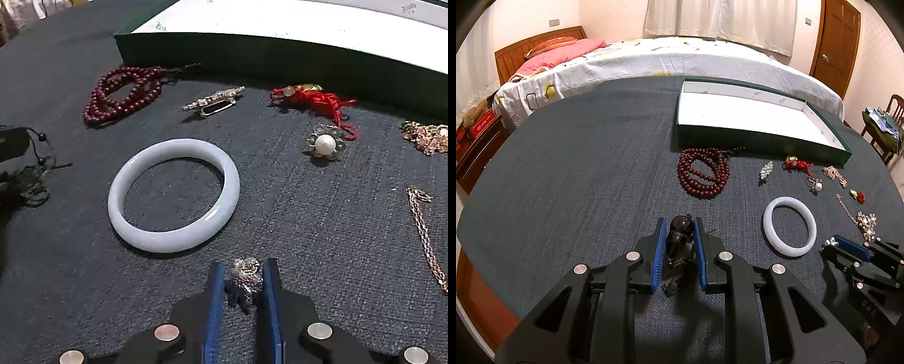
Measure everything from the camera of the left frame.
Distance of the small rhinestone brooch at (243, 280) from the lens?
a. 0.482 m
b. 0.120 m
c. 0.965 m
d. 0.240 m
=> b. 0.120 m
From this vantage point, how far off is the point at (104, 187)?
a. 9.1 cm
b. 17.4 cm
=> b. 17.4 cm
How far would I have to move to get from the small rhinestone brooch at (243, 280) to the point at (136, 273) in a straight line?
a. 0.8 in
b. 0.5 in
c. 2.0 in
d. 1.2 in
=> c. 2.0 in
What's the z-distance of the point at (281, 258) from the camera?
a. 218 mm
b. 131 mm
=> b. 131 mm
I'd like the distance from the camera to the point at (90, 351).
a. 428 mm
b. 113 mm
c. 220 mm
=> b. 113 mm
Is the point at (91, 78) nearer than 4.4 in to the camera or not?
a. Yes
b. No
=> b. No
